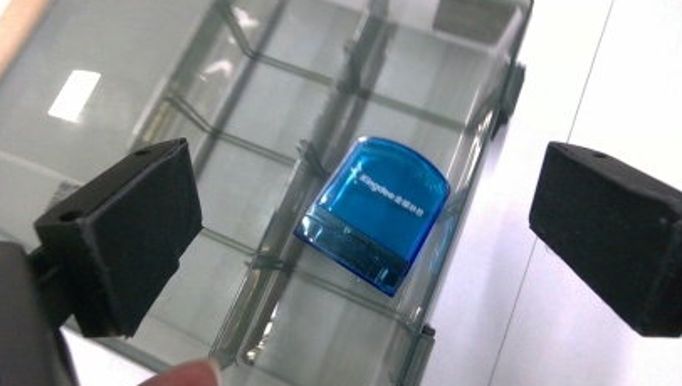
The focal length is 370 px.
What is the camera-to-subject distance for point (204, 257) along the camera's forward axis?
0.177 meters

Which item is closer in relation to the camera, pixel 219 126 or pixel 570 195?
pixel 570 195

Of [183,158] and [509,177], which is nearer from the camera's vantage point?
[183,158]

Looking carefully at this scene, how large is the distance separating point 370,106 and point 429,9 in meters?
0.067

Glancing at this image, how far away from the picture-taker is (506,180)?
17.7 cm

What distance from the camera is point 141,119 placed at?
0.195 m

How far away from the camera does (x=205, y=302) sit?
173 millimetres

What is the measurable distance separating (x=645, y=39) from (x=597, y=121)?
0.183 ft

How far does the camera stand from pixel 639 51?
18.9cm

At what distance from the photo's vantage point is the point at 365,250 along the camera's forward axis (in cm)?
14.9

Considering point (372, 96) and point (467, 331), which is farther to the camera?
point (372, 96)

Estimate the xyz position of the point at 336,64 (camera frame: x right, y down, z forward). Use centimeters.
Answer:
(-0.2, -6.9, 19.7)

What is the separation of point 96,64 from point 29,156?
0.062 m

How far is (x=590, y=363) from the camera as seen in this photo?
0.157m

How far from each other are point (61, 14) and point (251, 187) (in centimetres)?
16.4

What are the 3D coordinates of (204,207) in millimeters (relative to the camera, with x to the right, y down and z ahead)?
(-69, 7, 183)

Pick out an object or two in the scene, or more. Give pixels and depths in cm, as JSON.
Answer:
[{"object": "card reader", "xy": [372, 210], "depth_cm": 15.2}, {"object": "compartment box", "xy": [237, 91], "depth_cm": 19.6}]

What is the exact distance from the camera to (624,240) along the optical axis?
2.66 inches
